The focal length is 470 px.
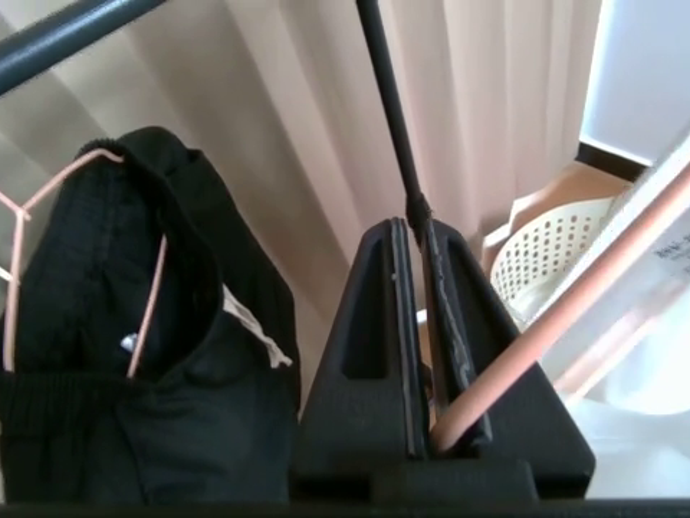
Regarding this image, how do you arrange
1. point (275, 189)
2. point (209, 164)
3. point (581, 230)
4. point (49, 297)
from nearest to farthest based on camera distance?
point (49, 297), point (209, 164), point (275, 189), point (581, 230)

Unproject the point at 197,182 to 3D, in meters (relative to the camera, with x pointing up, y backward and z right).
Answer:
(0.077, -0.477, -0.146)

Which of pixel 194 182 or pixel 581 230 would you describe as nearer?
pixel 194 182

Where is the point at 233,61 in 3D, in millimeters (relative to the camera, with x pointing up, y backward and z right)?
(259, -620, -145)

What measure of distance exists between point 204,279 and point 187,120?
29.7 centimetres

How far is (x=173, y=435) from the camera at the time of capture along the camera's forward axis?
373mm

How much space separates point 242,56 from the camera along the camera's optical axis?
62.3cm

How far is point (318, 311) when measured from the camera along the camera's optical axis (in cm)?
104.5

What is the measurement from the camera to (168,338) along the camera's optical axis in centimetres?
42.0

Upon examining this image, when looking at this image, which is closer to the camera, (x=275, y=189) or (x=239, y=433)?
(x=239, y=433)

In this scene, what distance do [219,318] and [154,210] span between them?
12.2cm

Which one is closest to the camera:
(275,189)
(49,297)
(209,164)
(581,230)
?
(49,297)

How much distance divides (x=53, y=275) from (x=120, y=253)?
0.059 metres

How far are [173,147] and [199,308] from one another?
0.165 meters

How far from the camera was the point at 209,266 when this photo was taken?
1.391 ft

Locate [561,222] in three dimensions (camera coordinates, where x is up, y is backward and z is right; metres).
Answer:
(0.093, -1.146, 0.549)

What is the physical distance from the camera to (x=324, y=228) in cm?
90.9

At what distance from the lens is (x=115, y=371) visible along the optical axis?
15.12 inches

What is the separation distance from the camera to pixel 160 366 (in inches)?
15.96

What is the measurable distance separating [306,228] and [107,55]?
1.447 feet

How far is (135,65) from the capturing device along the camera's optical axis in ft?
1.780

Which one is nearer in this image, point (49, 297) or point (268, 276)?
point (49, 297)

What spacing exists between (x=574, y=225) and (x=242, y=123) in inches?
34.43
